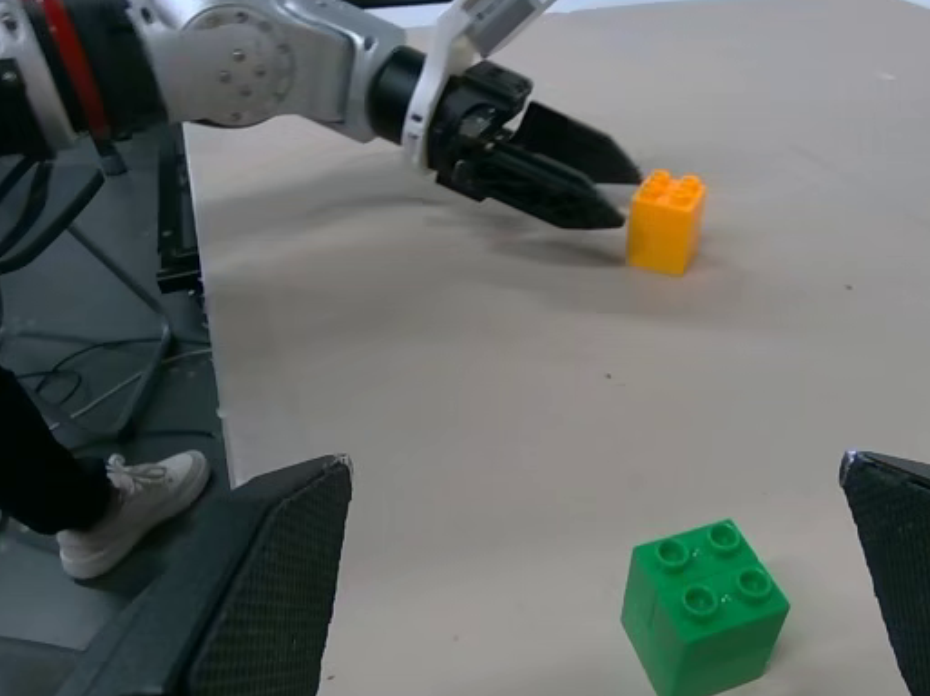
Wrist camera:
> If the photo were read like a map with north at the top, which of the yellow-orange cube at (666, 218) or the green cube at (706, 609) would be further north?
The yellow-orange cube.
> Moving sideways at a steady speed, the yellow-orange cube at (666, 218) would exit the picture quickest by heading which way, right or left?
Right.
> Moving straight at a fixed speed, which of the yellow-orange cube at (666, 218) or the green cube at (706, 609) would take the camera fewer seconds to touch?
The green cube.
